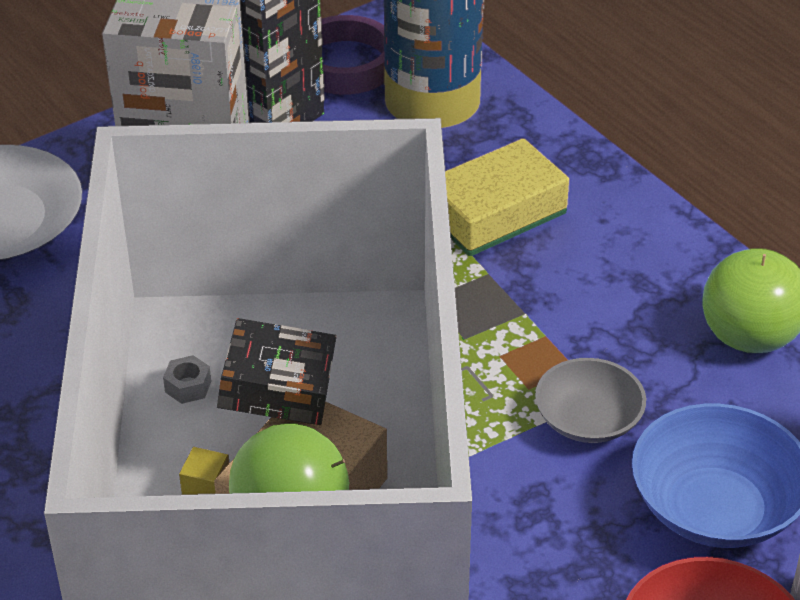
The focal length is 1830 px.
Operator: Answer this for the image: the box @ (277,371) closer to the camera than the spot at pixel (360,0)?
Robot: yes
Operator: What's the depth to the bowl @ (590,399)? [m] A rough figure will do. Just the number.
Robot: 1.4
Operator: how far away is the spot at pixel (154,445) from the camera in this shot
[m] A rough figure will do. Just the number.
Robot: 1.4
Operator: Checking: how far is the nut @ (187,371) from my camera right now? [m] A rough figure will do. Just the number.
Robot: 1.4
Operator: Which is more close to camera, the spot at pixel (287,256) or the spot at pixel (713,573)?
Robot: spot at pixel (713,573)
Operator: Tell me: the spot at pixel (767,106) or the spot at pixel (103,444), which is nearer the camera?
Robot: spot at pixel (103,444)
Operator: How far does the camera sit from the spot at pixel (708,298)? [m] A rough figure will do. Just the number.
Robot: 1.4
